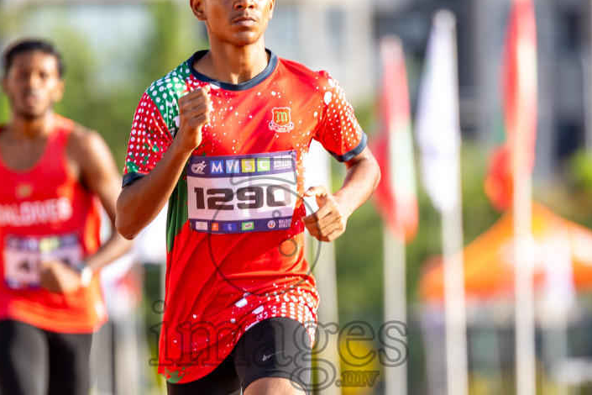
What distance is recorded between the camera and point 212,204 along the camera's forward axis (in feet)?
16.6

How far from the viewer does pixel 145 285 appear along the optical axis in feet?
123

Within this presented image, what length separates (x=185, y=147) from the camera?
481cm

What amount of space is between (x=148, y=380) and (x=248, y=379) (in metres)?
29.8

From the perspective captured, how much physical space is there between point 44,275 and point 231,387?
5.81 ft

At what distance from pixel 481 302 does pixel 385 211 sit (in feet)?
45.2

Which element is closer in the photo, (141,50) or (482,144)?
(141,50)

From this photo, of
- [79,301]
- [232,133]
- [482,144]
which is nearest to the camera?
[232,133]

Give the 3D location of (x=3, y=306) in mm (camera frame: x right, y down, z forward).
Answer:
(-1245, 463, 7227)

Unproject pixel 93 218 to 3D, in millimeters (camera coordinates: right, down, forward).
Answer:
(-888, 90, 7470)

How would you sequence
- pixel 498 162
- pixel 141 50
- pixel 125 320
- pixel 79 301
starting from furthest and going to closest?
pixel 141 50, pixel 125 320, pixel 498 162, pixel 79 301

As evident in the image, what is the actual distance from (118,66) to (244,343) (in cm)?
3763

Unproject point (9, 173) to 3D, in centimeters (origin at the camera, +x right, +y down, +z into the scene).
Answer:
(-124, -10, 737)

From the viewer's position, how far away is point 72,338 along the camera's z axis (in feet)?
23.9

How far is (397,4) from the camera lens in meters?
55.7

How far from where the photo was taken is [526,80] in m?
14.5

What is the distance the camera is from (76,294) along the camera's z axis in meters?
7.31

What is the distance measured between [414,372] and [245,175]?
32.2 metres

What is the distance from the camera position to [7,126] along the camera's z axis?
299 inches

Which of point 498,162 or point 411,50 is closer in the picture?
point 498,162

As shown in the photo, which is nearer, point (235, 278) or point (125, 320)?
point (235, 278)

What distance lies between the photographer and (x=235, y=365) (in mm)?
5057

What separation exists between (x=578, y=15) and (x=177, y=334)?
158ft
